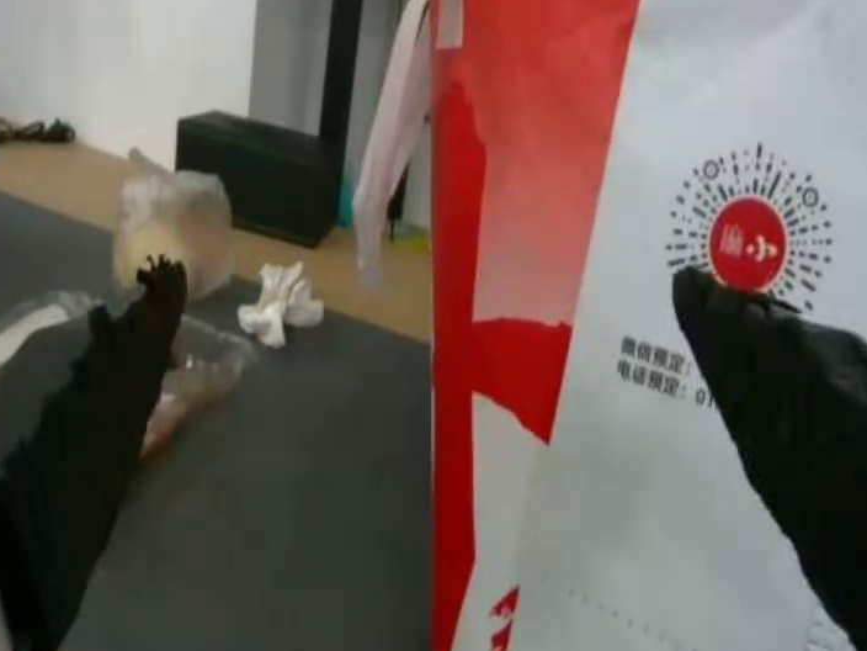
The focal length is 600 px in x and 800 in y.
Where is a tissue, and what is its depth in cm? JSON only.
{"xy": [280, 303], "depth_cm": 54.4}
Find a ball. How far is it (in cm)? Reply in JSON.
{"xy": [173, 222], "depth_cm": 53.8}
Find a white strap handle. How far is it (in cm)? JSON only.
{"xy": [402, 104], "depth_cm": 25.6}
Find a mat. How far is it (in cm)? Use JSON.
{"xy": [286, 481], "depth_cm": 39.4}
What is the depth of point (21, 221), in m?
0.649
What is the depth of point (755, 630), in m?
0.182
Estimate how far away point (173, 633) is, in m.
0.288
